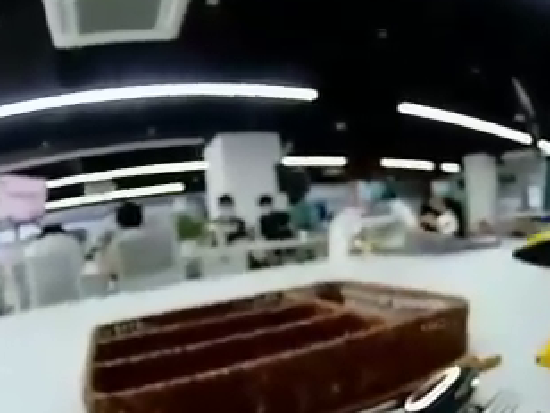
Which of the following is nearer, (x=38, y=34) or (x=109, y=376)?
(x=109, y=376)

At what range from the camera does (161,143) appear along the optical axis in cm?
459.1

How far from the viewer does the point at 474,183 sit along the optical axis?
4.59 metres

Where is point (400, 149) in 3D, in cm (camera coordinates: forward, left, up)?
(459.3, -156.5, 77.2)

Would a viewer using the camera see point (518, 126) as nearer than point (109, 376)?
No

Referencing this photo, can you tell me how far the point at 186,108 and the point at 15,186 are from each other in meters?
2.34

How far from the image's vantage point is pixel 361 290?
492mm

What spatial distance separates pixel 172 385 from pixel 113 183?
472.7 cm

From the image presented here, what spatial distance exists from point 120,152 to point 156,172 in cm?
54.6

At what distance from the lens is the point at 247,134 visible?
4.49 meters

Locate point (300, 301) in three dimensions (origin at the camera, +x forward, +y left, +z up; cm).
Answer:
(43.8, -3.1, -11.1)

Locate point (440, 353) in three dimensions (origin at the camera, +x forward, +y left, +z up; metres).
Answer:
(0.298, -0.150, -0.123)

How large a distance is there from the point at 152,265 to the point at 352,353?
8.042 feet

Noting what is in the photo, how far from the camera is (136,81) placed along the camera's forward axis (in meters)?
3.35

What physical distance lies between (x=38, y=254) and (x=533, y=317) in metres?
2.28

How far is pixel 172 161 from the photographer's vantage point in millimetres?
4702

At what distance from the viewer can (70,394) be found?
0.994 feet

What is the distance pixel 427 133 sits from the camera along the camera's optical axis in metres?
4.62

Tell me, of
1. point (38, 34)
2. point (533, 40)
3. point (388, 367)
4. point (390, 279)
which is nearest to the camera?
point (388, 367)

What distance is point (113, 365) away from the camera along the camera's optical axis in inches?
10.30

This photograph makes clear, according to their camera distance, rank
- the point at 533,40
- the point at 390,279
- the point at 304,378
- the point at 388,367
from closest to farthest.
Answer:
1. the point at 304,378
2. the point at 388,367
3. the point at 390,279
4. the point at 533,40

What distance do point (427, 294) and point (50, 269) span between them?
2125 mm
